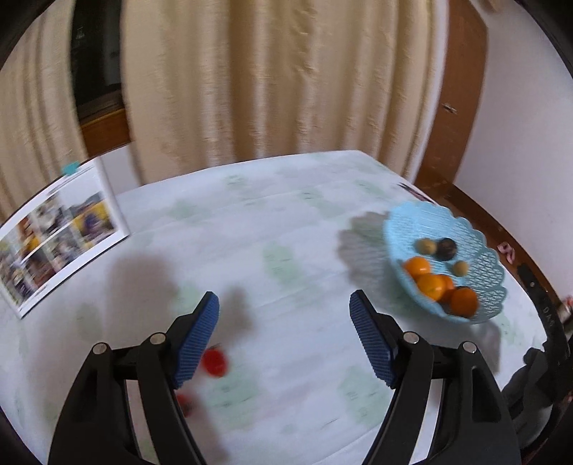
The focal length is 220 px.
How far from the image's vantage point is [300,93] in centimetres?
55.3

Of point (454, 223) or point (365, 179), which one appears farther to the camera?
point (365, 179)

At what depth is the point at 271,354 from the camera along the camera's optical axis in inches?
7.54

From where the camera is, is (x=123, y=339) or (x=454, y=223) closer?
(x=123, y=339)

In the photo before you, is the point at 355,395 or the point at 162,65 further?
the point at 162,65

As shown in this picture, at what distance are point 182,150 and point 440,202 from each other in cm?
233.3

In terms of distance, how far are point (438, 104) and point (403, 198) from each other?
1258 mm

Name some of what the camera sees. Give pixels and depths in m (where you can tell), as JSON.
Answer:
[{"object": "light blue lattice basket", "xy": [476, 250]}, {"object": "open photo booklet", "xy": [57, 232]}, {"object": "dark fruit", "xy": [447, 249], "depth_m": 0.267}, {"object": "small red fruit", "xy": [214, 362], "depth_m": 0.171}]

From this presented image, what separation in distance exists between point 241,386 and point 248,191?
1.031 ft

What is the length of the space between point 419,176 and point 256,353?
1728 millimetres

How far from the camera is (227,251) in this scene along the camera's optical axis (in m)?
0.28

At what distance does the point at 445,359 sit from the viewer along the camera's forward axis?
5.7 cm

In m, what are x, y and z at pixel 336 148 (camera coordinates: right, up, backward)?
(0.205, 0.345, -0.807)

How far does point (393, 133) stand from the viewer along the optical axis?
805 mm

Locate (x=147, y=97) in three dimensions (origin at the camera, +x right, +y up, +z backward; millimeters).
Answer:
(-353, 360, -403)

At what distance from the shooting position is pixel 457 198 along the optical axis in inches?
73.98

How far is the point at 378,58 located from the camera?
56.4cm

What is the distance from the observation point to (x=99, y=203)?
0.24 meters
